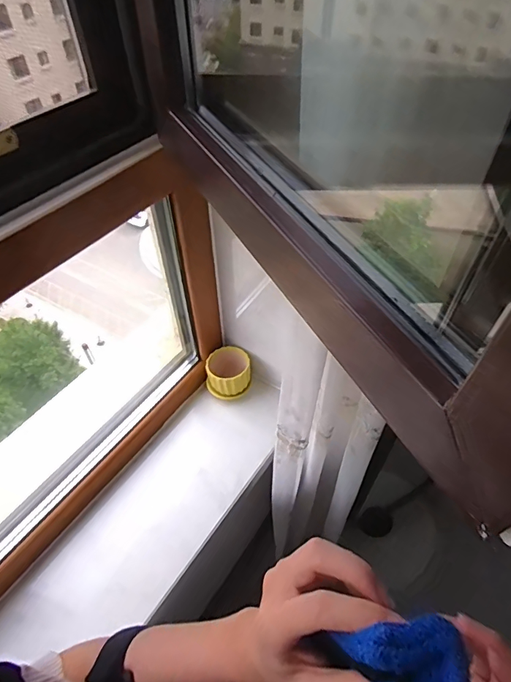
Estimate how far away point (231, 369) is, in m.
0.812
